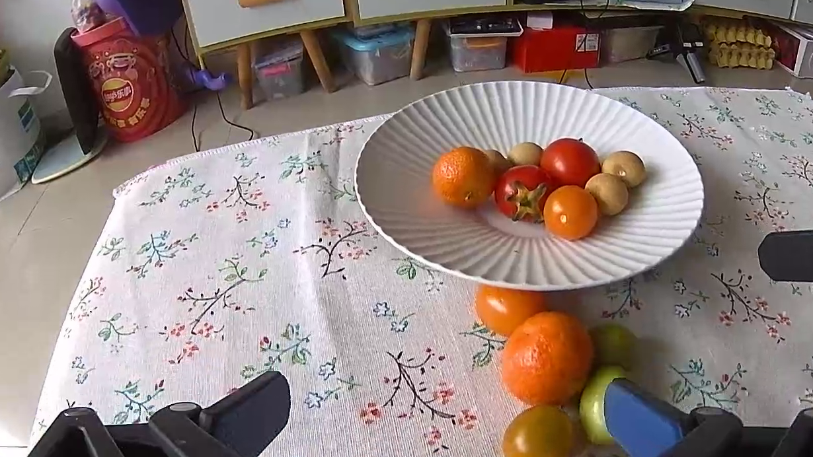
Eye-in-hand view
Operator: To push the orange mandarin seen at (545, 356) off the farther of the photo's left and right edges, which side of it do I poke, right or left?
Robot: right
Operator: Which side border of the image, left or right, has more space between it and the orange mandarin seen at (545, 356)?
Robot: left
